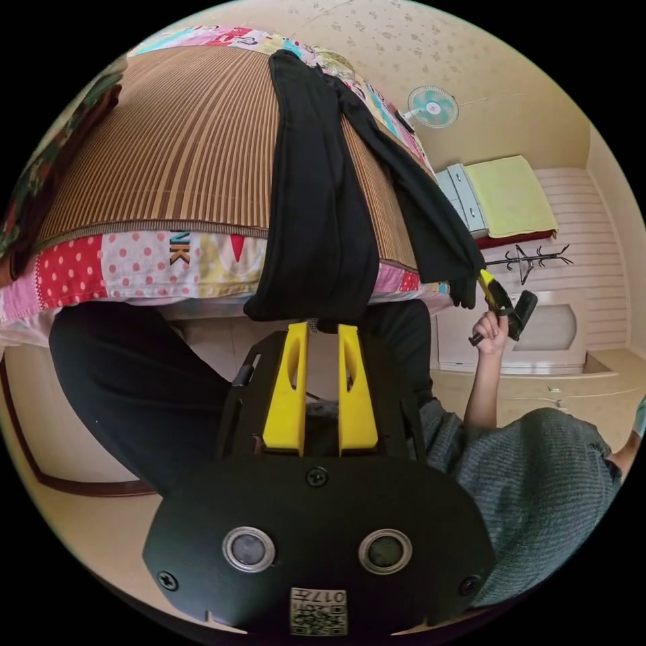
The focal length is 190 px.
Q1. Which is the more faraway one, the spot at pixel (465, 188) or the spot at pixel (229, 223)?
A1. The spot at pixel (465, 188)

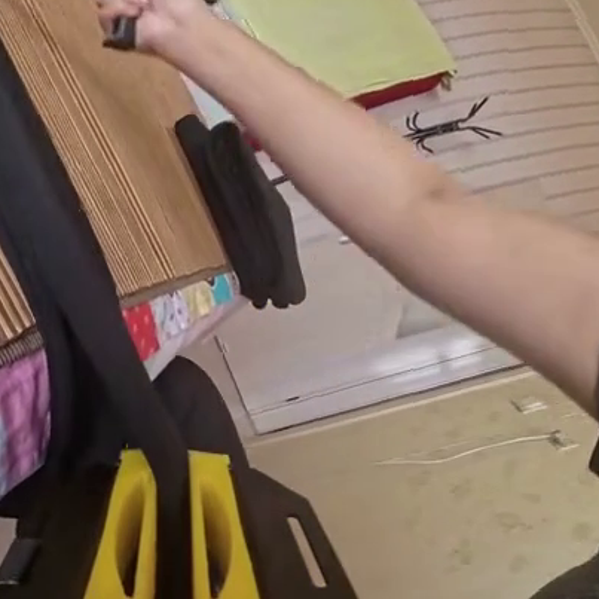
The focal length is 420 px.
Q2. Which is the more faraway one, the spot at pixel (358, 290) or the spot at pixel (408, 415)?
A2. The spot at pixel (358, 290)

